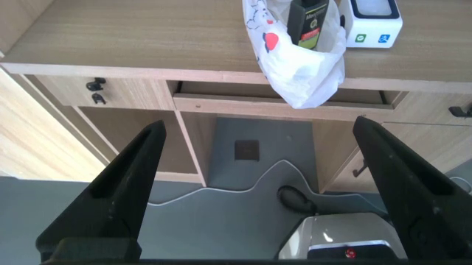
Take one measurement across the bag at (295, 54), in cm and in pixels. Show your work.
Physical span: about 13.9 cm
Edges: (256, 54), (342, 54)
Span in pixels = 342 - 256 = 86 px
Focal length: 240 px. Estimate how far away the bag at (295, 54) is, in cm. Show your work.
Distance from the camera = focal length * physical span / span in pixels = 240 * 13.9 / 86 = 38.8 cm
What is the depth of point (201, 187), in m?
1.071
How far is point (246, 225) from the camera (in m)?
0.978
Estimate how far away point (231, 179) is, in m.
1.086
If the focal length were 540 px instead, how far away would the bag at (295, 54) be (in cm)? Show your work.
Distance from the camera = focal length * physical span / span in pixels = 540 * 13.9 / 86 = 87.3 cm
